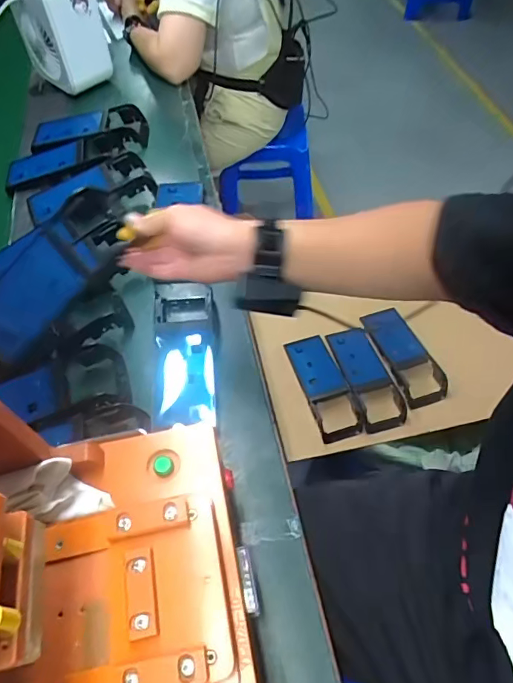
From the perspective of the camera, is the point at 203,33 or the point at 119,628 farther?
the point at 203,33

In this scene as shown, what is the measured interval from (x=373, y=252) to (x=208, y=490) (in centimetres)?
28.3

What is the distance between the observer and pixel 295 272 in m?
0.481

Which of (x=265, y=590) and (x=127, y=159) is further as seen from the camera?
(x=127, y=159)

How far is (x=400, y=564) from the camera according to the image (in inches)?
19.17

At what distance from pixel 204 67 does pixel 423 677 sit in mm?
1417

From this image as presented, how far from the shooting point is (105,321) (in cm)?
60.9

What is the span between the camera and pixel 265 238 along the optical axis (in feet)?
1.502

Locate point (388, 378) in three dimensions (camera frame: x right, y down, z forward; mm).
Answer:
(243, 68, 850)

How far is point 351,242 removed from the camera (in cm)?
46.9

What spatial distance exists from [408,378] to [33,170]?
0.809 m

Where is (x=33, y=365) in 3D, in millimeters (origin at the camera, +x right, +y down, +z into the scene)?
(-288, 31, 598)

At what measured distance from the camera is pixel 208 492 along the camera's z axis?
401 millimetres

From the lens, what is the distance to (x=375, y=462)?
807 millimetres

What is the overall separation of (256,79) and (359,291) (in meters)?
1.054

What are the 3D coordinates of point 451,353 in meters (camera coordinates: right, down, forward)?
(0.355, 0.021, 0.843)

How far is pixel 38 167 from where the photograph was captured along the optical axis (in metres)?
0.877

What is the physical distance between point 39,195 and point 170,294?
1.131 ft

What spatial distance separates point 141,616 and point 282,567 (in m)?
0.191

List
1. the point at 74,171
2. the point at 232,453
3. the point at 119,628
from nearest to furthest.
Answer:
the point at 119,628
the point at 232,453
the point at 74,171

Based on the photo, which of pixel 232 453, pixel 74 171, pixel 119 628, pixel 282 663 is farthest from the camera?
pixel 74 171

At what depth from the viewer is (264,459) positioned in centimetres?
53.3

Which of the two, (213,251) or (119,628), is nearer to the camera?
(119,628)
